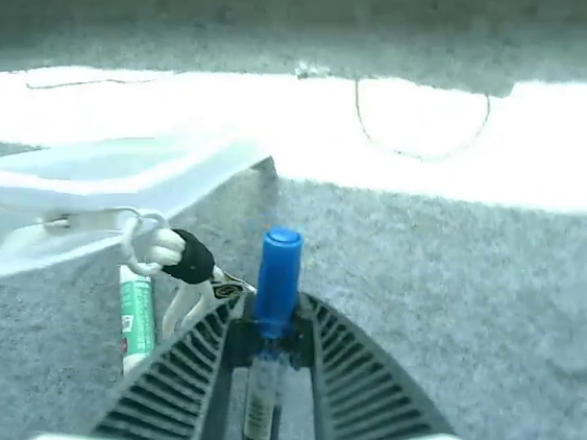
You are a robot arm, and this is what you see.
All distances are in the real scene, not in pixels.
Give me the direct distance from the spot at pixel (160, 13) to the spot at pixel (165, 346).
roughly 41.6 cm
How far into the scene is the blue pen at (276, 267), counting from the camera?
roughly 11.2 cm
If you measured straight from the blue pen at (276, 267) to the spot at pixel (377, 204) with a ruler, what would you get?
roughly 21.4 cm
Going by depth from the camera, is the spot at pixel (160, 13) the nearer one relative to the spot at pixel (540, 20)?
no
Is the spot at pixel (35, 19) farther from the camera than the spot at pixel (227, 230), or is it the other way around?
the spot at pixel (35, 19)
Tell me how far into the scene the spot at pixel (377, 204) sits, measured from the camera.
roughly 31.6 cm
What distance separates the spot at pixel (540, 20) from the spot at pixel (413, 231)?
roughly 20.0 cm
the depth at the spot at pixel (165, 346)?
roughly 10.4 cm
